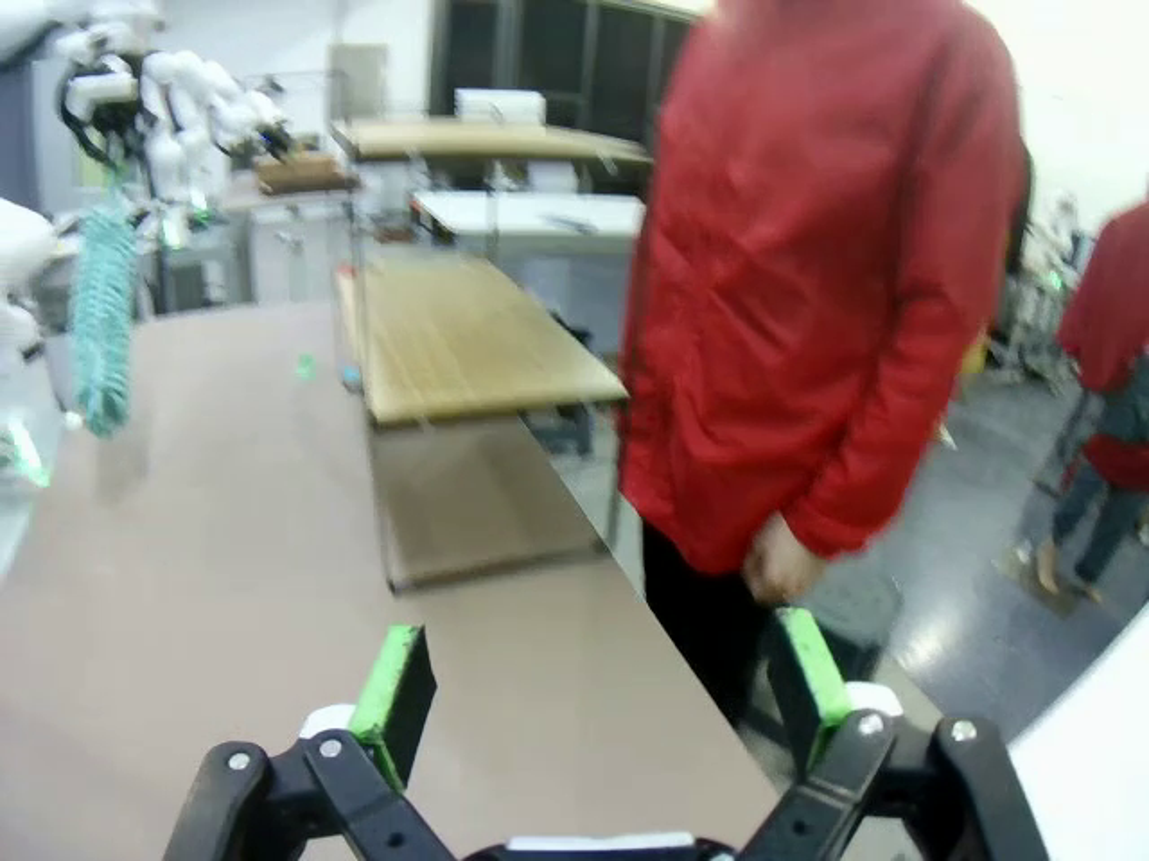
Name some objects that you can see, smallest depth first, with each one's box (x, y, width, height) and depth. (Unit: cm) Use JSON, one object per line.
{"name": "red jacket", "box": [621, 0, 402, 572], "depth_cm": 50.3}
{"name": "white table", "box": [0, 303, 776, 558], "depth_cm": 50.3}
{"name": "red jacket", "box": [1059, 204, 90, 287], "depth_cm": 143.3}
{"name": "white table", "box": [413, 190, 232, 65], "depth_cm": 185.5}
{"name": "brown cardboard box", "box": [253, 152, 106, 44], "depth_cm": 222.3}

